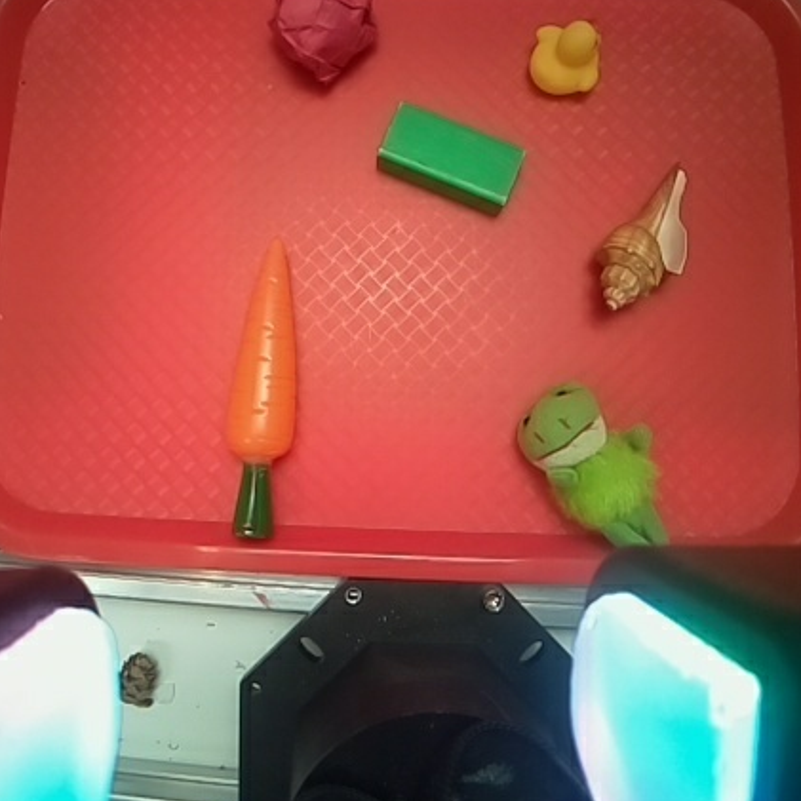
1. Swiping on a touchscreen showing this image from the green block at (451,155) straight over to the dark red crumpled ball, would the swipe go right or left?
Left
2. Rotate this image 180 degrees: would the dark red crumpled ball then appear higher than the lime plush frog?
No
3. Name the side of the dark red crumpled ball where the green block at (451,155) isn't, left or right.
Left
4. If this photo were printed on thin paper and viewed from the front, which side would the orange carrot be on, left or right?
Left
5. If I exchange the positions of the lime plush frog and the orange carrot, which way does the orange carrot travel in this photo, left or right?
Right
